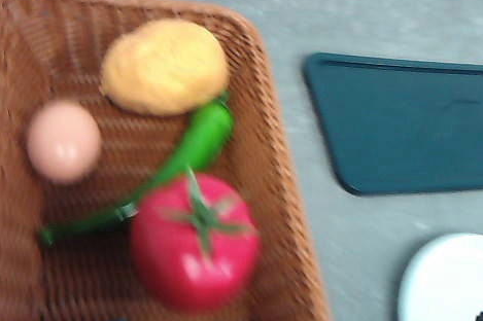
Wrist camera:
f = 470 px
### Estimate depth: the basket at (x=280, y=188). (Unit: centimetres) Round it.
It's roughly 33 centimetres from the lens.

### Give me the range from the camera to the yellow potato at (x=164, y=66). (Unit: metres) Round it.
I'd say 0.33 metres.

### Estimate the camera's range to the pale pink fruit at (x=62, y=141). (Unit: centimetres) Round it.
Close to 30 centimetres.

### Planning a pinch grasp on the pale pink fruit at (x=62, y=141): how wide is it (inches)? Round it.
About 2 inches across.

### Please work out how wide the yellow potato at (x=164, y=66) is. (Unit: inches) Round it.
Somewhere near 4 inches.

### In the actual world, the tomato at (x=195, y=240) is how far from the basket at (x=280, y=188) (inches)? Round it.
Estimated: 3 inches.

